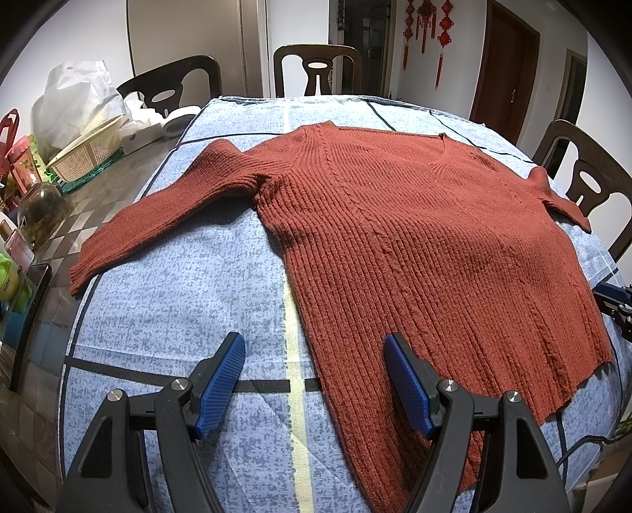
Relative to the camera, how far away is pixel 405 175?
0.21 metres

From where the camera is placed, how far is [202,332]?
0.12 meters

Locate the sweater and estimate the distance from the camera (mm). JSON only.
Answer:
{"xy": [415, 245], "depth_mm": 144}

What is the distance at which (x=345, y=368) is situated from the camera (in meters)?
0.11

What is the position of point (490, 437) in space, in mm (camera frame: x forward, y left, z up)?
(54, -64, -60)

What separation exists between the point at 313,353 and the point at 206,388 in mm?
56

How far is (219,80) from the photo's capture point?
548 mm

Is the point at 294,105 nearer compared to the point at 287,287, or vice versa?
the point at 287,287

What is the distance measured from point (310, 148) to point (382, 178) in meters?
0.09

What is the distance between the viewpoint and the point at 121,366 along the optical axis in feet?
0.33

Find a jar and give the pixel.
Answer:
(42, 213)

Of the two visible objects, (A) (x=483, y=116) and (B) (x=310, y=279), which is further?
(A) (x=483, y=116)

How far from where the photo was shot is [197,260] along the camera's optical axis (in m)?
0.15

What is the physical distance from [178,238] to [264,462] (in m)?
0.16

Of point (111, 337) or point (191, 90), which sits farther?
point (191, 90)

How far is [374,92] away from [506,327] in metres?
3.63

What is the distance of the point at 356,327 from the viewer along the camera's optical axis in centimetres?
11.9

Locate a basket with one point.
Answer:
[87, 150]

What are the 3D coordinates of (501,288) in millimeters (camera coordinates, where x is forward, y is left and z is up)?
(127, -127, -12)

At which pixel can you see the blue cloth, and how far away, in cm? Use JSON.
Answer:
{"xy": [190, 308], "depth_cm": 12.9}

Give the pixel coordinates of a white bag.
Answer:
(75, 103)

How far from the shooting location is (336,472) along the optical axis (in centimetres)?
7.9
